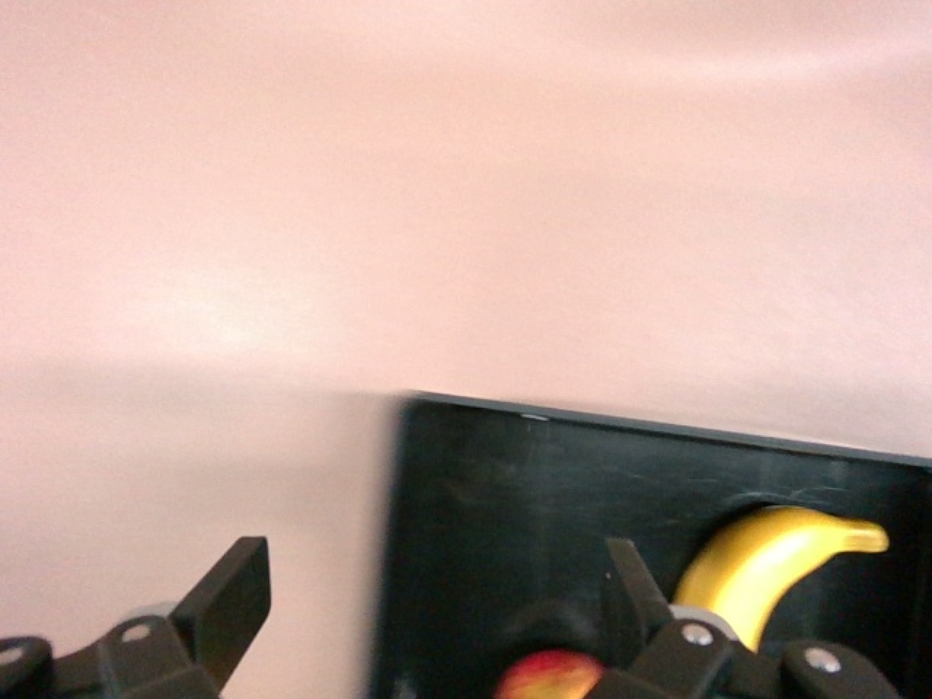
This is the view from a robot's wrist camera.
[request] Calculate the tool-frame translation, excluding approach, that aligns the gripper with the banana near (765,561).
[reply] 0.169m right and 0.060m down
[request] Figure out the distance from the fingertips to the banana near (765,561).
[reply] 0.223m
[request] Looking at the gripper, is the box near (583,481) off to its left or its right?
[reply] right
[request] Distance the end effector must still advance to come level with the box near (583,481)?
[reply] 0.179m
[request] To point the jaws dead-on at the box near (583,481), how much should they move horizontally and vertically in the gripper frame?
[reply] 0.079m right and 0.030m down
